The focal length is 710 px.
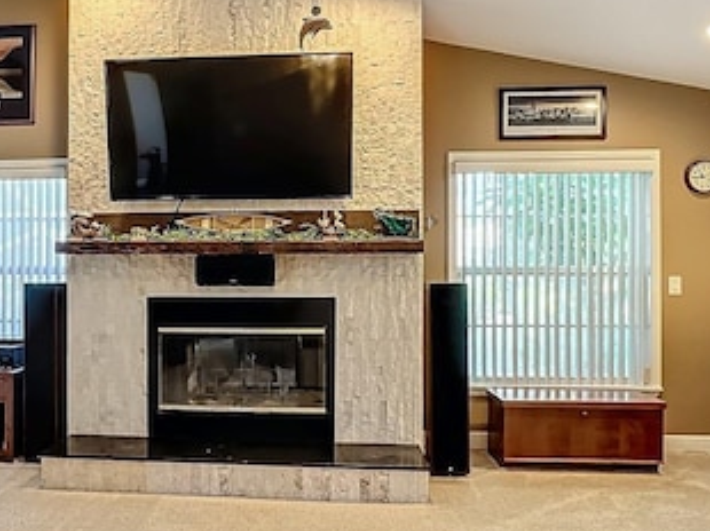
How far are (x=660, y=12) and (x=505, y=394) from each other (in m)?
2.50

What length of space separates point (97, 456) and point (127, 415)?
17.6 inches

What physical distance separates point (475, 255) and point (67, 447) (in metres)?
3.10

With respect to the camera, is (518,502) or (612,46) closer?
(518,502)

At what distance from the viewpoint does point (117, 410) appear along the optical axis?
14.5ft

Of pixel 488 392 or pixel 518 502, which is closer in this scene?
pixel 518 502

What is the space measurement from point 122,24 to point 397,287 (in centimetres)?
245

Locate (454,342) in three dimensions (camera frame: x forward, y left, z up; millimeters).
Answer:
(4477, -588, -476)

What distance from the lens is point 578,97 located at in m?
5.31

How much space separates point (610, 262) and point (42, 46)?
4.50 m

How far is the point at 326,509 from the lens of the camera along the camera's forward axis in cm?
387

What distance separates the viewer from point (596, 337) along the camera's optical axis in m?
5.31

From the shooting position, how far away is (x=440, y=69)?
532 centimetres

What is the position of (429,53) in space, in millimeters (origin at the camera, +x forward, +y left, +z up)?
(5320, -515, 1551)

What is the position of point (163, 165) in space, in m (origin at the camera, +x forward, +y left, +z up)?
(4.37, 1.23, 0.63)

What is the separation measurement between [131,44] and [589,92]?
3215 mm

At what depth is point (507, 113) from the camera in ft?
17.4

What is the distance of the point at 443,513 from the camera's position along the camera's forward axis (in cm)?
385

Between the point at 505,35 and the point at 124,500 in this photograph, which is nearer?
the point at 124,500

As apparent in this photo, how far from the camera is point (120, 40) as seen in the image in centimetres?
444

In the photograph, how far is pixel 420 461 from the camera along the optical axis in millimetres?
4112
